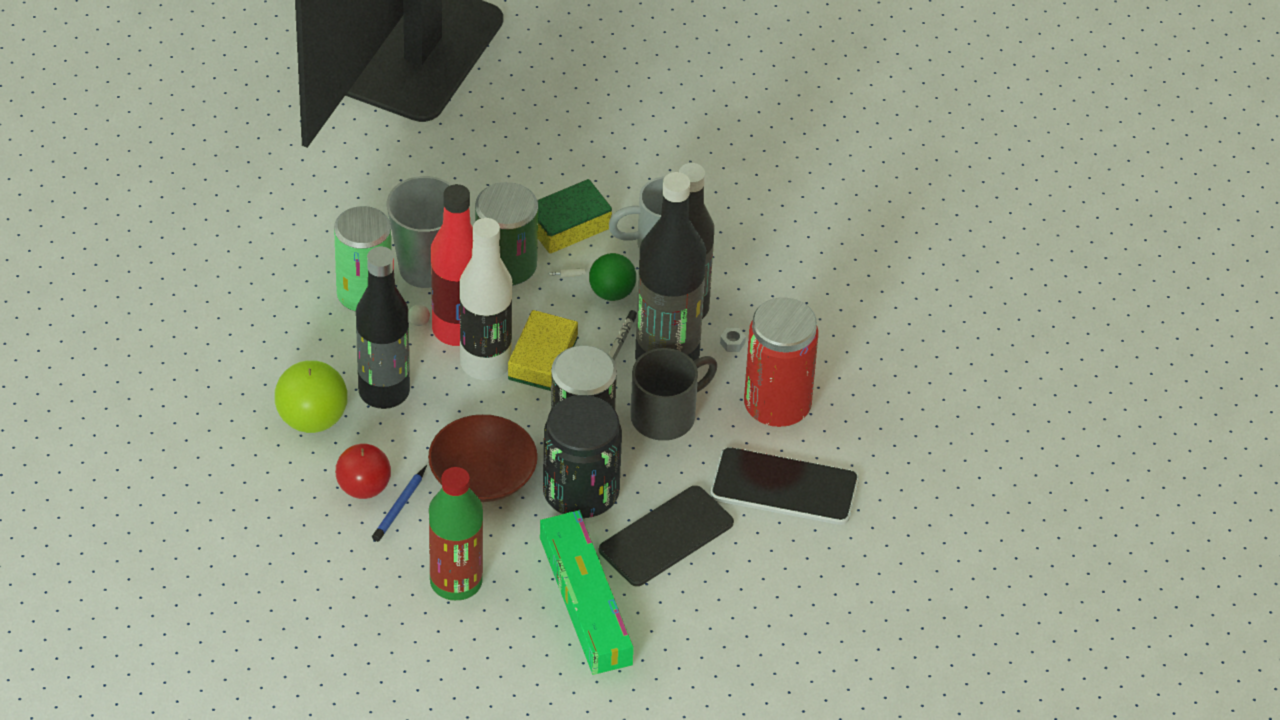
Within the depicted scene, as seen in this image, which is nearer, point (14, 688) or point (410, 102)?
point (14, 688)

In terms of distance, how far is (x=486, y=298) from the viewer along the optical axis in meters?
4.73

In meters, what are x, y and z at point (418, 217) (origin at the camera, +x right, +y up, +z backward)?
(-0.263, 0.169, -4.927)

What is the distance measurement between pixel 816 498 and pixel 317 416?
57.6cm

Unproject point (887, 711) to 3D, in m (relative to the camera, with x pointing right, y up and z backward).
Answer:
(0.271, -0.385, -4.549)

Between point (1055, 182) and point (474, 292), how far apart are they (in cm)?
78.6

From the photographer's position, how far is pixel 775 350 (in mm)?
4702

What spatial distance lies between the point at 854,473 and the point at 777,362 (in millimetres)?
161

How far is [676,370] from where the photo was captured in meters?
4.80

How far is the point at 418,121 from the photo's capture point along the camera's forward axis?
5.10m

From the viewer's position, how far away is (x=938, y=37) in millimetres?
5224

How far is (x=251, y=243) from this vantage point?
4965 millimetres

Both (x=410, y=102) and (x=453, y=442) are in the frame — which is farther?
(x=410, y=102)

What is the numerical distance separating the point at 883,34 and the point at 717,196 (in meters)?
0.35

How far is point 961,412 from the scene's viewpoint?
4828mm

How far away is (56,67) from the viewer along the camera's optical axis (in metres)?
5.14
